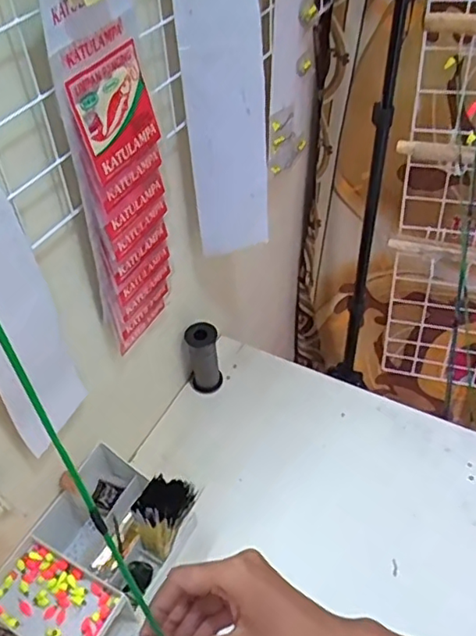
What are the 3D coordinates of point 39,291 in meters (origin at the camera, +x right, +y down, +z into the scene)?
(-0.184, -0.025, 0.522)

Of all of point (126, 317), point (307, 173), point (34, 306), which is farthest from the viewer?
point (307, 173)

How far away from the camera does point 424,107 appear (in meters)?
0.939

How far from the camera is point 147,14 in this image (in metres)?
0.564

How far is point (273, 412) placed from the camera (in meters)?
0.890

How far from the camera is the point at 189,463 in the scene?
826 mm

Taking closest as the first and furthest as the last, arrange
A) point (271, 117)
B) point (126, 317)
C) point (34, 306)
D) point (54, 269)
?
point (34, 306)
point (54, 269)
point (126, 317)
point (271, 117)

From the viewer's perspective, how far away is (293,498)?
778 mm

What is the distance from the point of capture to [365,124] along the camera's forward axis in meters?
0.937

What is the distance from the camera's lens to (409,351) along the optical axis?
1181 mm

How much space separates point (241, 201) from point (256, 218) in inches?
1.55

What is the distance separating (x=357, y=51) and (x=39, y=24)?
0.625m

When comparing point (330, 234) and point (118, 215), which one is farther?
point (330, 234)

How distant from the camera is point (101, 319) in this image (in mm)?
661

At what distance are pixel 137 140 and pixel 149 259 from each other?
0.509 ft

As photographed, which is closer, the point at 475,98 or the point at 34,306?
the point at 34,306

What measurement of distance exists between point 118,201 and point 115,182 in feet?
0.073

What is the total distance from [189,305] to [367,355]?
0.646 metres

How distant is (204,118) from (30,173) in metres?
0.228

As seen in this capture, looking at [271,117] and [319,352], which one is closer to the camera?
[271,117]

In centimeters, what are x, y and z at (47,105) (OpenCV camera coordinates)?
(-15.9, -17.8, 47.0)

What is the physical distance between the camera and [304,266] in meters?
1.253

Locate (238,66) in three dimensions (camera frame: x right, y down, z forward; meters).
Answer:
(0.000, -0.276, 0.627)
